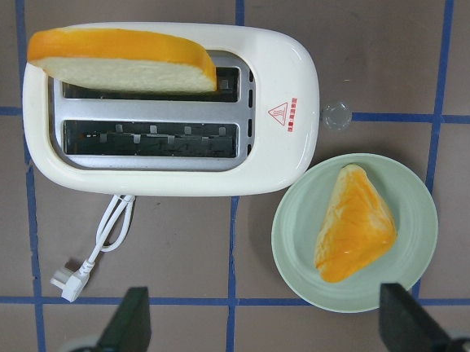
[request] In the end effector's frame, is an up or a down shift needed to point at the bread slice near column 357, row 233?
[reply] down
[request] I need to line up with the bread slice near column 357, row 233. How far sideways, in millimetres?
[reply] right by 125 mm
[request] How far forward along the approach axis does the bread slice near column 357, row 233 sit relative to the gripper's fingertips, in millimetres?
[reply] 257 mm
